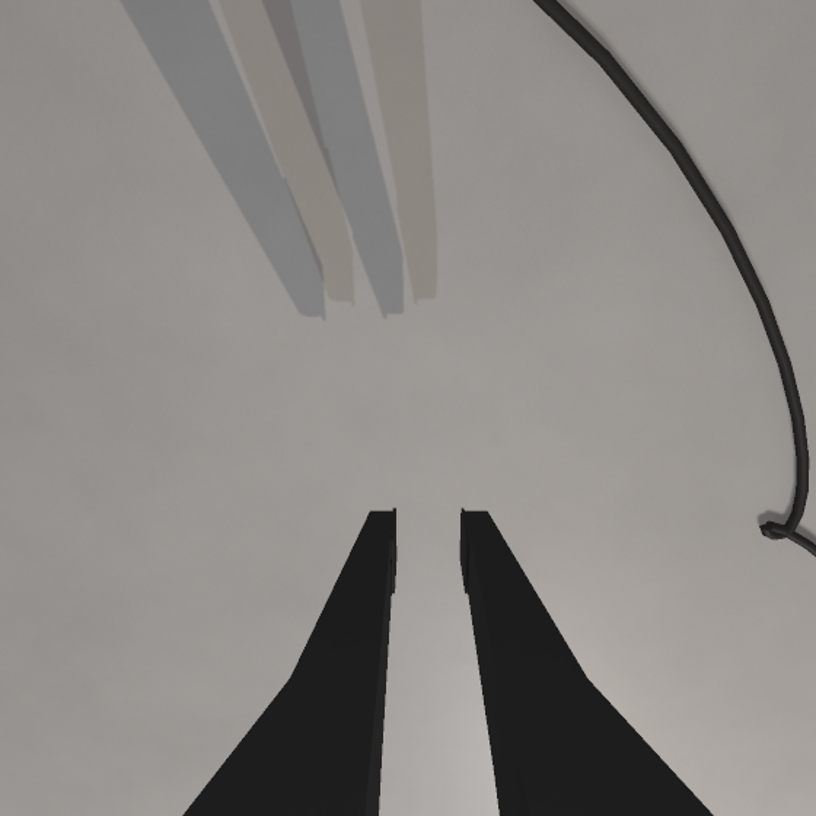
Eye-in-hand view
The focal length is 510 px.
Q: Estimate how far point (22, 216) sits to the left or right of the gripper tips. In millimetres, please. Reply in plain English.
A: Seen from the wrist camera, point (22, 216) is offset from the fingertips by 121 millimetres to the left.
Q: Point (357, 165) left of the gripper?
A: yep
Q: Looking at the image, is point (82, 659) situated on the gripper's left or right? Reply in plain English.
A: Relative to my fingers, point (82, 659) is on my left.
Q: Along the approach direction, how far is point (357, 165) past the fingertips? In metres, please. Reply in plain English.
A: The approach depth from the fingertips to point (357, 165) is about 0.04 metres.
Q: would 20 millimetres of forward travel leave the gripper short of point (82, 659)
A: yep
